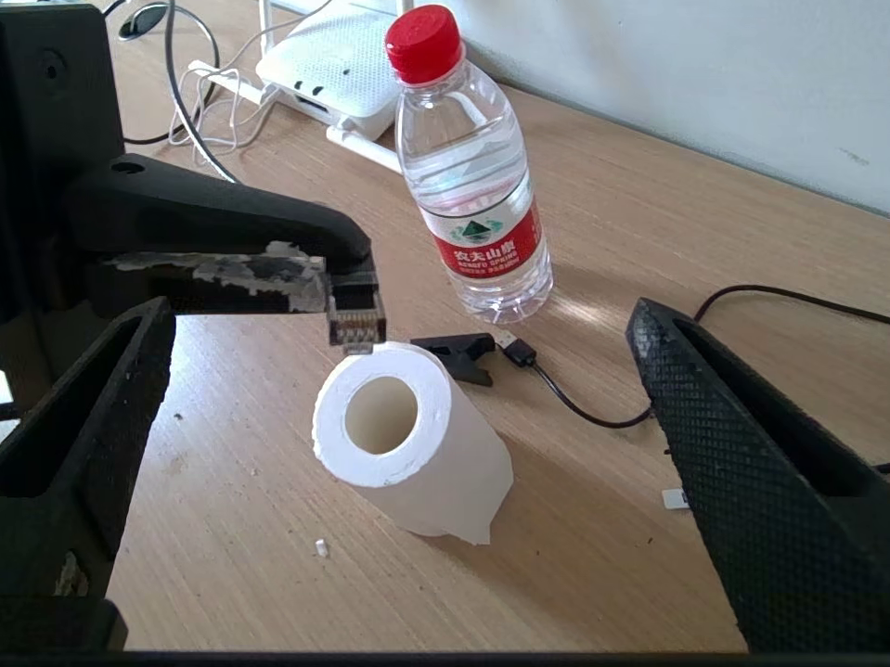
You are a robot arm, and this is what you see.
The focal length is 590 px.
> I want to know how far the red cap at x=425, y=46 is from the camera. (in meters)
Close to 0.276 m.
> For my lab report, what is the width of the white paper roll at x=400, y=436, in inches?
Close to 2.8 in.
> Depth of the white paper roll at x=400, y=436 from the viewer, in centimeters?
It's about 30.0 cm away.
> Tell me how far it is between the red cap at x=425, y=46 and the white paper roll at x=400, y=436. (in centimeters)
Close to 18.9 cm.
